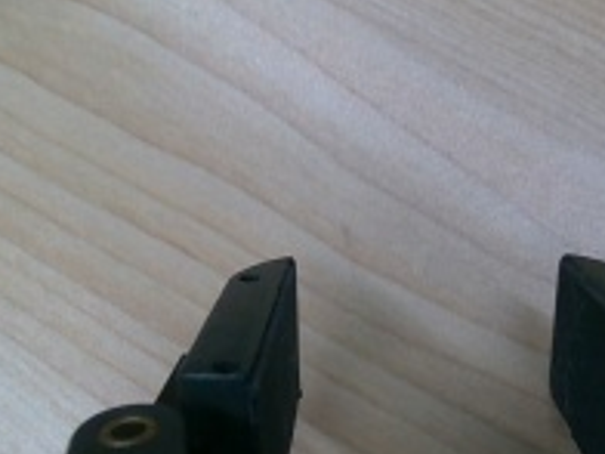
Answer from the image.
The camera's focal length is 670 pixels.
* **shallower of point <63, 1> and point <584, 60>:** Point <584, 60>.
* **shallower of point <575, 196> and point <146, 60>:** Point <575, 196>.
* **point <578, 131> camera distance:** 4.7 inches.
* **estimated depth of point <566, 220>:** 4.5 inches.
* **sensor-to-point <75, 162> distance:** 5.2 inches.
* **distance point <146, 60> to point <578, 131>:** 3.3 inches.
